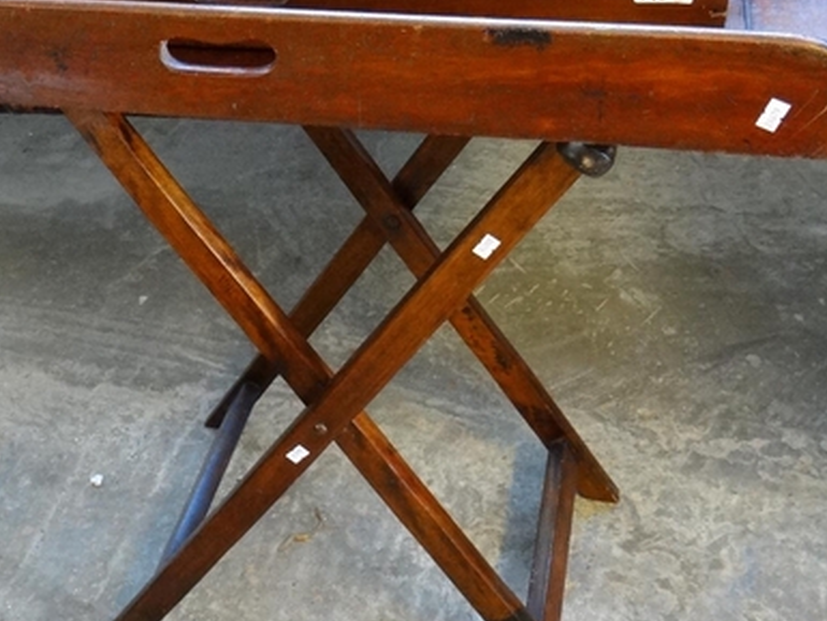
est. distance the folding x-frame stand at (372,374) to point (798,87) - 0.50 m
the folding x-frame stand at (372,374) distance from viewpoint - 1.86 m
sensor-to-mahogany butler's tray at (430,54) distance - 1.62 m
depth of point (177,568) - 2.04 m
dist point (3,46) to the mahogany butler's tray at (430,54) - 0.36 m
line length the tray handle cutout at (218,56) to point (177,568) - 0.58 m
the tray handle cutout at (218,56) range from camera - 1.72 m
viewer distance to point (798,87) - 1.57 m
